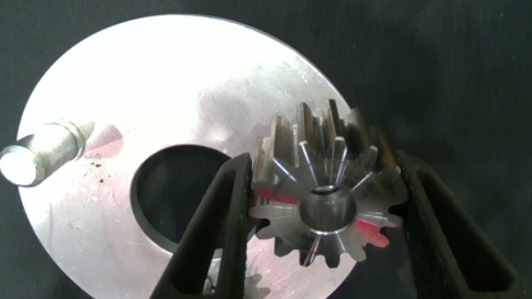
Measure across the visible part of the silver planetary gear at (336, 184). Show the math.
Actual span ≈ 3.9 cm
Edges: (254, 177), (405, 190)
Span in pixels = √((405 - 254)² + (190 - 177)²) = 152 px
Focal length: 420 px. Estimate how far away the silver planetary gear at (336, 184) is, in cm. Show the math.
Depth = focal length × actual span / span in pixels = 420 × 3.9 / 152 = 10.8 cm
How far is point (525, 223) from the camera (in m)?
0.164
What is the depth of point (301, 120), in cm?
11.6
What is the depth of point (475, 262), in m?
0.086
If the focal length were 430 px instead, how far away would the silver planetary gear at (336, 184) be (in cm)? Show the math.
Depth = focal length × actual span / span in pixels = 430 × 3.9 / 152 = 11.0 cm
